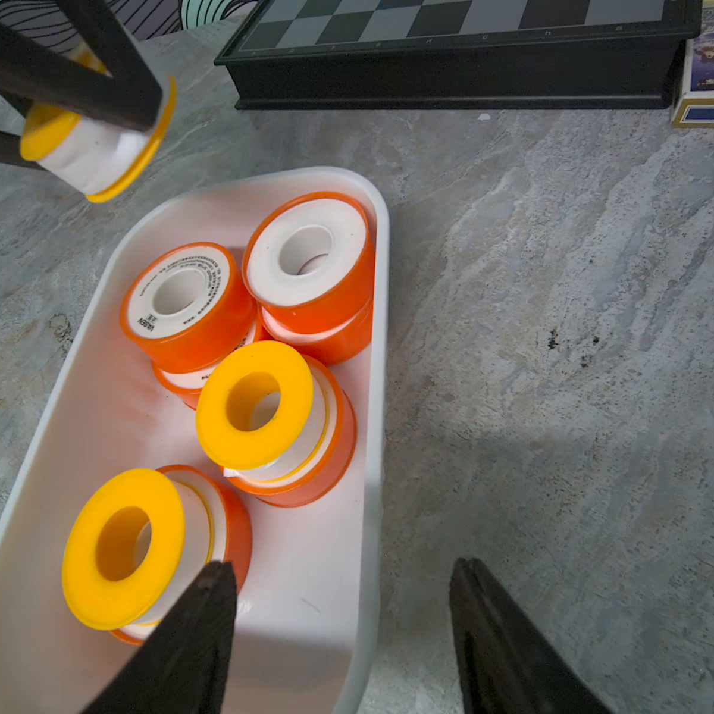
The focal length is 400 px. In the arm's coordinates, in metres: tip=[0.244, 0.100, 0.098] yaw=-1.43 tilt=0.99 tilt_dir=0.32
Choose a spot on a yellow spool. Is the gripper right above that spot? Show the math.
Yellow spool: at (92, 148)
Spot straight below the gripper: (364, 583)
Offset right in the image ~ -0.086 m
Offset up in the image ~ 0.130 m
Image right, in the arm's axes = (cos(yaw), sin(yaw)) = (cos(-1.43), sin(-1.43)) = (0.140, -0.990)
Image up, in the arm's axes = (-sin(yaw), cos(yaw)) = (0.990, 0.140)
Move = offset right * image right + offset up * image up = -0.086 * (0.140, -0.990) + 0.130 * (0.990, 0.140) = (0.117, 0.103) m
New position = tip + move = (0.244, 0.100) + (0.117, 0.103) = (0.361, 0.203) m
Length of the move = sqrt(0.117**2 + 0.103**2) = 0.156 m
Lined up (within 0.02 m)? 0.156 >= 0.02, so no
